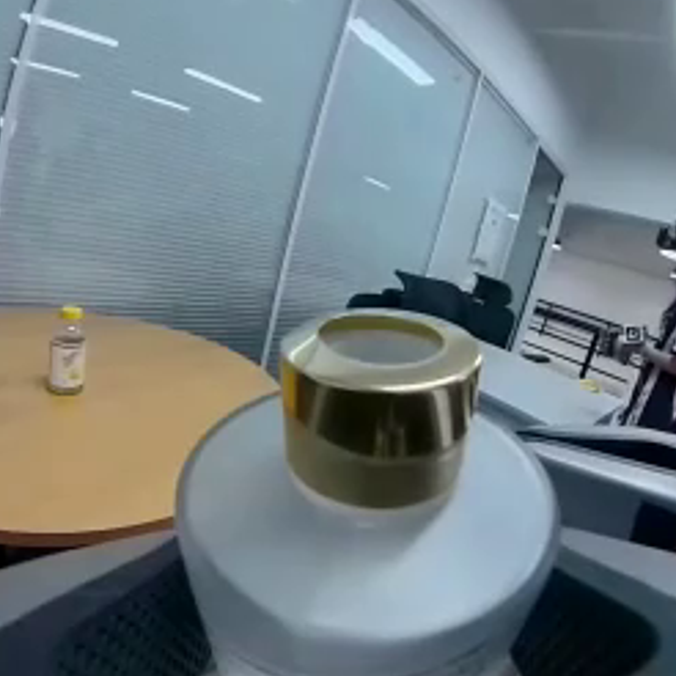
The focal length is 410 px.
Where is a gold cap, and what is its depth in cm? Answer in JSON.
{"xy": [380, 405], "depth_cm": 4.8}
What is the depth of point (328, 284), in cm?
199.5
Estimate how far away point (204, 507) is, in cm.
6.2
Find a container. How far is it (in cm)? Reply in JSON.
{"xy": [366, 575], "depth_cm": 5.3}
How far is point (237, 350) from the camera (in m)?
1.752
